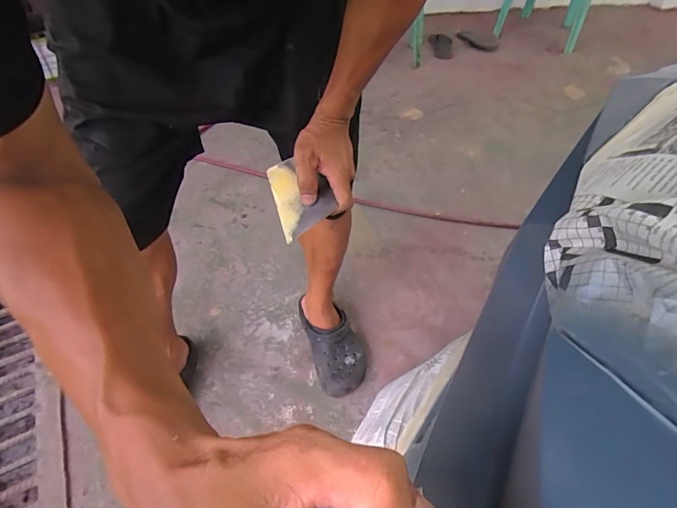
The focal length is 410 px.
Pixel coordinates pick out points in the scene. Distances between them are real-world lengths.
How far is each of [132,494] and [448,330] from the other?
942 mm

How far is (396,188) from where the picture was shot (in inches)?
55.62

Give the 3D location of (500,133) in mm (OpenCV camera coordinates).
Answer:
(684, -508, 1748)

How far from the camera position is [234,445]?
178 millimetres

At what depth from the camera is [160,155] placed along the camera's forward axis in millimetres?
566

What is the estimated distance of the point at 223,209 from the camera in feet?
4.291

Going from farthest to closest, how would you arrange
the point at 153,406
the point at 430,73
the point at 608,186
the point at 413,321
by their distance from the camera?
1. the point at 430,73
2. the point at 413,321
3. the point at 608,186
4. the point at 153,406

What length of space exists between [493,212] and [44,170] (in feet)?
4.341

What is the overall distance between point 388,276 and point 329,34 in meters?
0.704

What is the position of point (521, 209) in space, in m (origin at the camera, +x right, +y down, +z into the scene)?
(0.623, -0.151, 1.407)

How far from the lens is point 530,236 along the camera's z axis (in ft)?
1.577

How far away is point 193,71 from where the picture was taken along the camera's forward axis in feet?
1.776

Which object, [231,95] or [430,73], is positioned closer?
[231,95]

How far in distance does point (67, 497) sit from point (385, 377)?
2.140 feet

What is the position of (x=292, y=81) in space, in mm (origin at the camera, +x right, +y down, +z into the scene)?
(-63, -237, 568)

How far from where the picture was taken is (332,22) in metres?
0.546

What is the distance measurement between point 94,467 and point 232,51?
811 millimetres

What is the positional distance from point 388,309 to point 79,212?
2.837 feet

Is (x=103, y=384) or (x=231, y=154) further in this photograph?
(x=231, y=154)

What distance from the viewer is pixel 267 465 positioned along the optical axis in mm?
161

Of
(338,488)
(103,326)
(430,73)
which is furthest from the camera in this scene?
(430,73)

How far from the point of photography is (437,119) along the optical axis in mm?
1795
